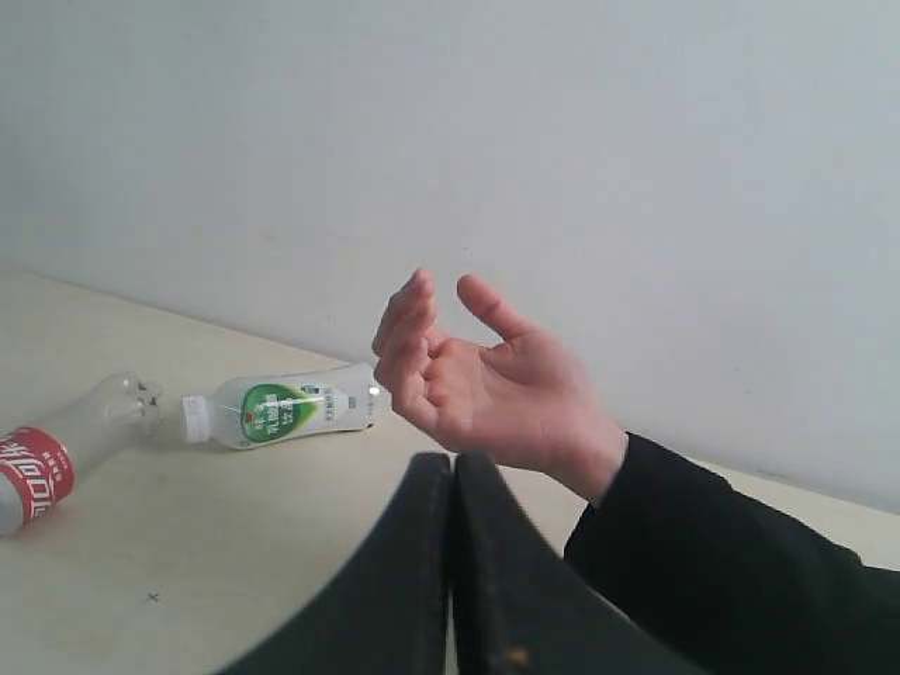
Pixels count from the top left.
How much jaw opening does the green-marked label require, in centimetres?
It's about 6.2 centimeters across.
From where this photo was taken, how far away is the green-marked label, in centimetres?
About 62.3 centimeters from the camera.
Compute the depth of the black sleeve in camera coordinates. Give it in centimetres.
Around 28.6 centimeters.
